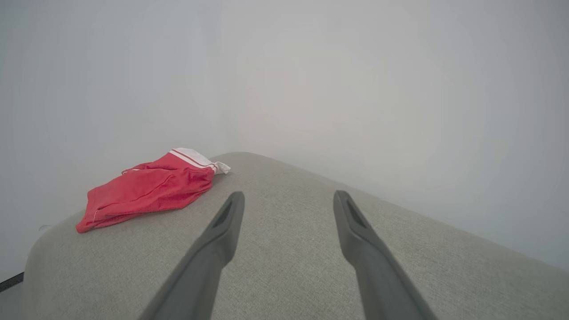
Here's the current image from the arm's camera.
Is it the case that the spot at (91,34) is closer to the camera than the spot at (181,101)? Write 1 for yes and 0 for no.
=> 1
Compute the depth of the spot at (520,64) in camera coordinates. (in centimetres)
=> 33.2 centimetres
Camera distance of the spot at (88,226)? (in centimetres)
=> 36.8 centimetres
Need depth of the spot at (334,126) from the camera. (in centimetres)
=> 57.9 centimetres
